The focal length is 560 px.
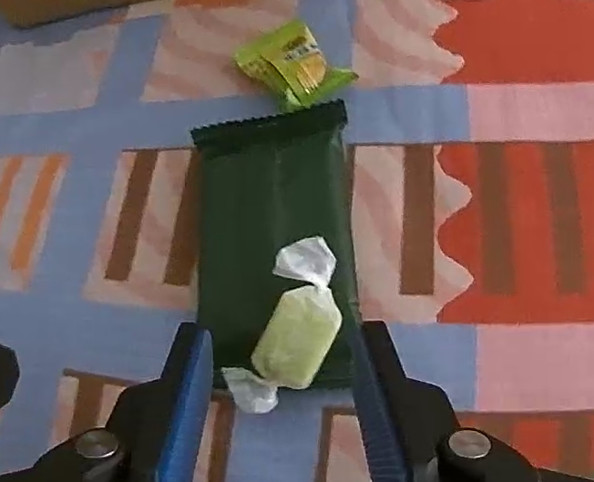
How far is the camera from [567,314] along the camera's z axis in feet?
0.478

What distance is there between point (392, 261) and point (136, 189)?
96 millimetres

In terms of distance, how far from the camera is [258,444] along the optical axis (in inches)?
5.95

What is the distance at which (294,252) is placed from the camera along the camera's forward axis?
0.151 metres

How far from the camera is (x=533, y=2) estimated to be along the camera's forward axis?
0.640 ft

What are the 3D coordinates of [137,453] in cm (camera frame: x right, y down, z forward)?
(-2.5, 3.4, 8.2)

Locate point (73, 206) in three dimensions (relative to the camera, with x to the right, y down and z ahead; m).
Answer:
(-0.085, -0.012, 0.202)

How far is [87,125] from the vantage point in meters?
0.219

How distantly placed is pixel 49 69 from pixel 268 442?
0.653ft

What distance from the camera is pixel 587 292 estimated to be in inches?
5.78

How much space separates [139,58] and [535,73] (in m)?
0.163

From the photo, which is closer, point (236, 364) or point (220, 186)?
point (236, 364)

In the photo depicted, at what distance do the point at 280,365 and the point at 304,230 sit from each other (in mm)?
42

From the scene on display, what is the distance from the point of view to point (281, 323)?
5.67 inches

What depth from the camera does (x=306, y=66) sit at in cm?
18.8

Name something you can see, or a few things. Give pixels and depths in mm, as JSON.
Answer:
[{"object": "pale green wrapped candy", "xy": [296, 330], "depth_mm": 143}, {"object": "patterned tablecloth", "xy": [592, 125], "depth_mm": 167}, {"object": "dark green snack pack", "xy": [273, 225], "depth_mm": 166}, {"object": "bright green small packet", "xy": [293, 66], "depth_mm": 190}]

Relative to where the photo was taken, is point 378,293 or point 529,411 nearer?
point 529,411

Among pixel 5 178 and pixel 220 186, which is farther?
pixel 5 178
